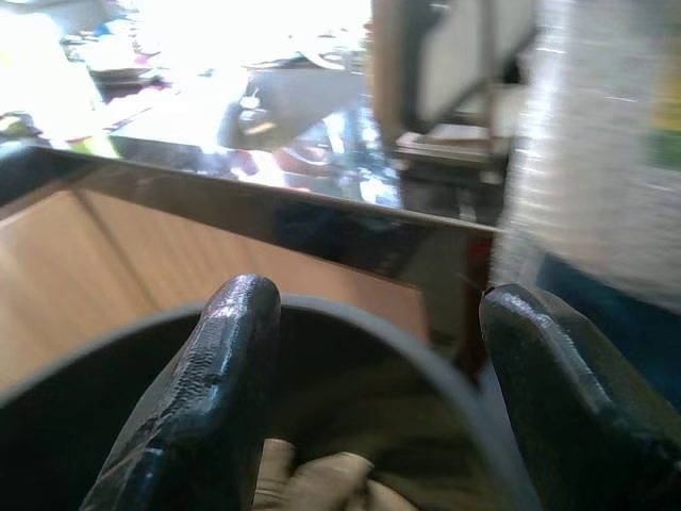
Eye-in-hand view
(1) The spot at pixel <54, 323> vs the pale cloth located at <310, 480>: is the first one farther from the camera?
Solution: yes
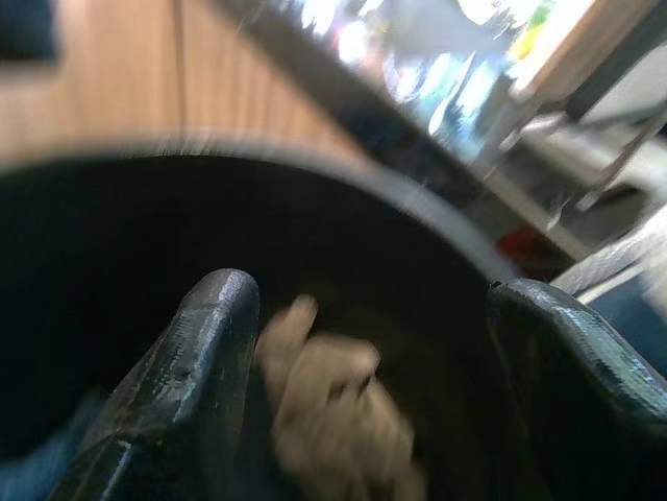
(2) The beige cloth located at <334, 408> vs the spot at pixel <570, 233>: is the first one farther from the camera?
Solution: no
